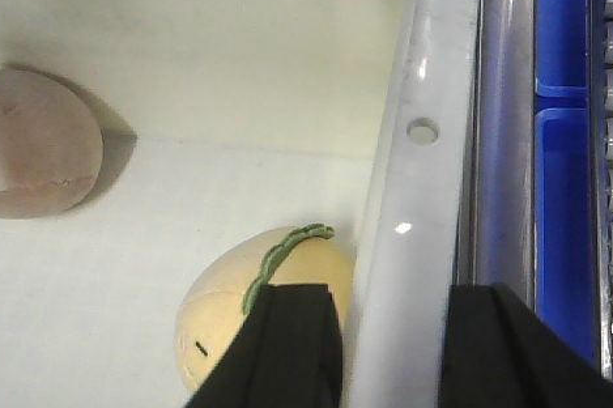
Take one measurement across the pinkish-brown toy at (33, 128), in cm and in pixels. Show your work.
Real size ≈ 7.7 cm
Edges: (33, 71), (33, 217)
Apparent size = 217 - 71 = 146 px
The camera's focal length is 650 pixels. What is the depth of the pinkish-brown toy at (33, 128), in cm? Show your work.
Distance = focal length · real size / apparent size = 650 · 7.7 / 146 = 34.3 cm
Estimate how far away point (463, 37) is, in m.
0.13
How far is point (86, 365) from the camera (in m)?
0.33
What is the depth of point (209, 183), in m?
0.38
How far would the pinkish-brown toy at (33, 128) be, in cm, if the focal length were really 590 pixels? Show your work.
Distance = focal length · real size / apparent size = 590 · 7.7 / 146 = 31.1 cm
